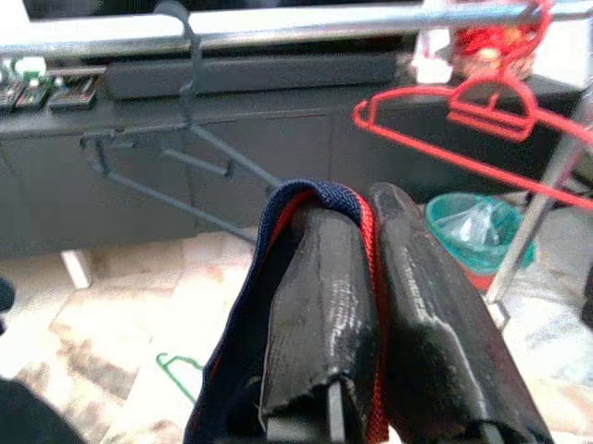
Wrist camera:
(1) how far away is the surface at (501,239) from the cloth near (319,200)
Solution: 1120 millimeters
(2) From the camera, how far is the cloth near (319,200)?
Solution: 84 millimeters
(3) How far is the surface at (94,420) away from the surface at (515,265)?
Solution: 926 millimeters
